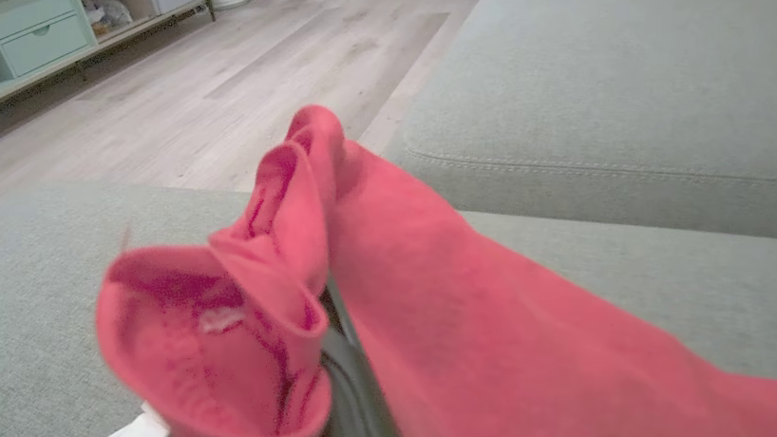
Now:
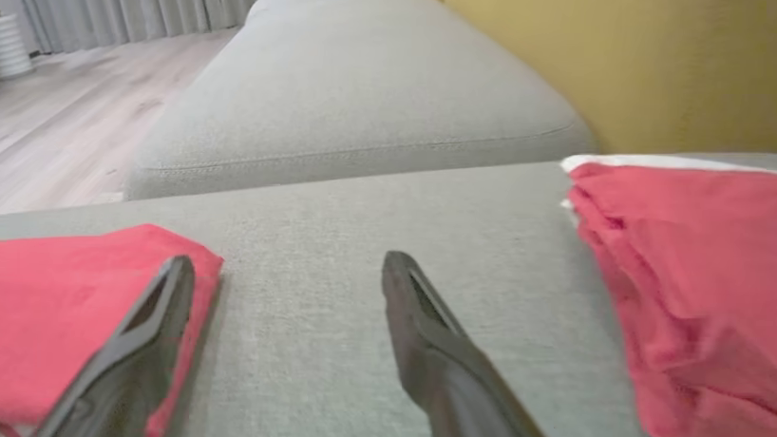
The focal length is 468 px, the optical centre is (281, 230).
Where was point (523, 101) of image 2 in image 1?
out of view
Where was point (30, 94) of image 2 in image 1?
[246, 26]
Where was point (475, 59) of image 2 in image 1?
out of view
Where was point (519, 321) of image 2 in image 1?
out of view
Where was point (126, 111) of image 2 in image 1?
[340, 52]
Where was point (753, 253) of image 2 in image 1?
out of view
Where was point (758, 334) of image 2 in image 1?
out of view
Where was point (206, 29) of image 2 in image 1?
out of view
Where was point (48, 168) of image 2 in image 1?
[262, 108]
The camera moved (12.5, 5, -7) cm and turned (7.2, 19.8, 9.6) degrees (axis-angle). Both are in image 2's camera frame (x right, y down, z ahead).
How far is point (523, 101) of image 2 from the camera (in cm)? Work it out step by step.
Match in image 1: out of view, so can't triangulate
Depth by eye ≈ 52.1 cm
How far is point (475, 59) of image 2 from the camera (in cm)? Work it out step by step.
Match in image 1: out of view, so can't triangulate
Depth by eye ≈ 64.2 cm
